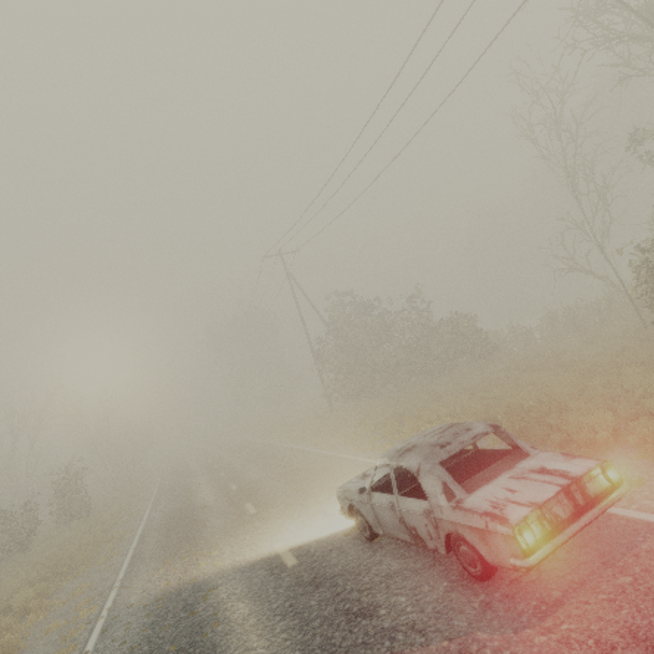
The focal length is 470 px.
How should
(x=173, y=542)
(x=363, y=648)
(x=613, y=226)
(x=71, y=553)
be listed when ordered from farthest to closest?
(x=613, y=226)
(x=71, y=553)
(x=173, y=542)
(x=363, y=648)

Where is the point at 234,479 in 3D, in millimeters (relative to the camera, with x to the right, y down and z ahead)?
(-3856, 6303, 19801)

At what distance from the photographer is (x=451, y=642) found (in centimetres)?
471

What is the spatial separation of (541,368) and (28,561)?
21.4 m

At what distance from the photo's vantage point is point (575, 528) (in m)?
4.90

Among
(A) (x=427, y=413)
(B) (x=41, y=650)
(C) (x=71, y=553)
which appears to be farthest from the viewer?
(C) (x=71, y=553)

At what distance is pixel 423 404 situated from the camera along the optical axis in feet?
67.7

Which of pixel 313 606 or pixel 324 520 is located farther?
pixel 324 520

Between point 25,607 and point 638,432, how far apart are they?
1515 centimetres

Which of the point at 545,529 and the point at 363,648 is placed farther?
the point at 363,648

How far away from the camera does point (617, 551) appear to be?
206 inches

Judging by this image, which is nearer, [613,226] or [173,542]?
[173,542]

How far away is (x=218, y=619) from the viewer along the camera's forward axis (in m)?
7.23

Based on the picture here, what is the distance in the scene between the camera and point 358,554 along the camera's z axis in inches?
298

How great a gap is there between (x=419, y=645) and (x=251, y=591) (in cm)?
379

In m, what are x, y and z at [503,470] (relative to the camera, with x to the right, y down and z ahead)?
(2.14, 1.74, 5.94)

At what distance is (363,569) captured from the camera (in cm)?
699

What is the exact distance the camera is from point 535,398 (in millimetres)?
13907

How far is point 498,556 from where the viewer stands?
16.4ft

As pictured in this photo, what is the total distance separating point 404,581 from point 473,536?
1479 millimetres
